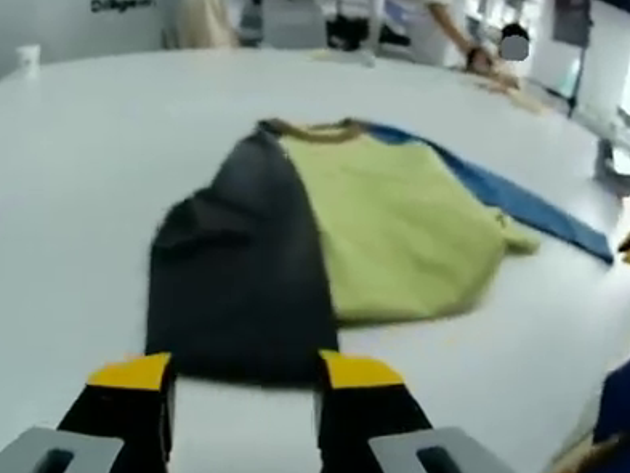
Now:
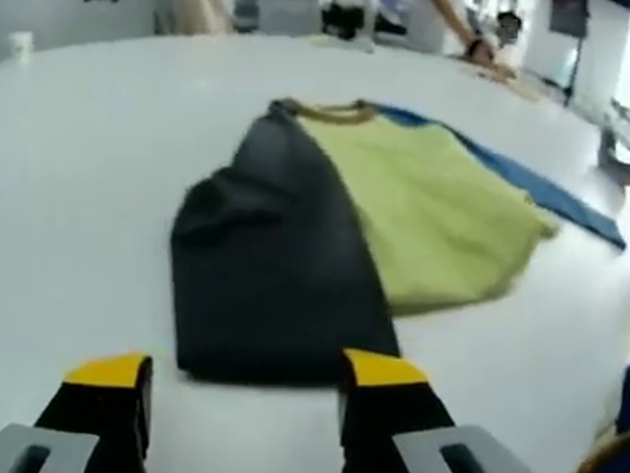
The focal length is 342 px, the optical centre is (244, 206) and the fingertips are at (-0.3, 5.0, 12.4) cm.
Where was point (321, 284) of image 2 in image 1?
[280, 301]
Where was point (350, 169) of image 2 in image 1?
[319, 191]
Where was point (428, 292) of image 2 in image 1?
[381, 310]
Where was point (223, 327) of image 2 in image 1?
[194, 339]
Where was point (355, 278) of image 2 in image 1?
[309, 296]
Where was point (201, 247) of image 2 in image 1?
[178, 262]
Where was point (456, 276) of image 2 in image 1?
[412, 295]
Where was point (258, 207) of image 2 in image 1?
[226, 228]
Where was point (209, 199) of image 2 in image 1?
[186, 218]
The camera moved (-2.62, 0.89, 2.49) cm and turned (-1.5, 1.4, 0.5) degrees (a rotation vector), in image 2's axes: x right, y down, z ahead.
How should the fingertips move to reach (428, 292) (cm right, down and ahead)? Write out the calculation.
Match in image 1: (381, 310)
Lens distortion: too large to triangulate
Depth: about 18.0 cm
Right of the camera: about 11.2 cm
Down from the camera: about 5.2 cm
From the fingertips = (right, down, depth) - fingertips = (11.2, 5.2, 18.0) - (-0.3, 5.0, 12.4) = (11.5, 0.2, 5.6) cm
Is that point where the fingertips would close? no
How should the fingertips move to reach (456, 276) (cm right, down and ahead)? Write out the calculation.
Match in image 1: (412, 295)
Lens distortion: too large to triangulate
Depth: about 19.2 cm
Right of the camera: about 14.1 cm
Down from the camera: about 4.6 cm
From the fingertips = (right, down, depth) - fingertips = (14.1, 4.6, 19.2) - (-0.3, 5.0, 12.4) = (14.4, -0.4, 6.8) cm
Is that point where the fingertips would close? no
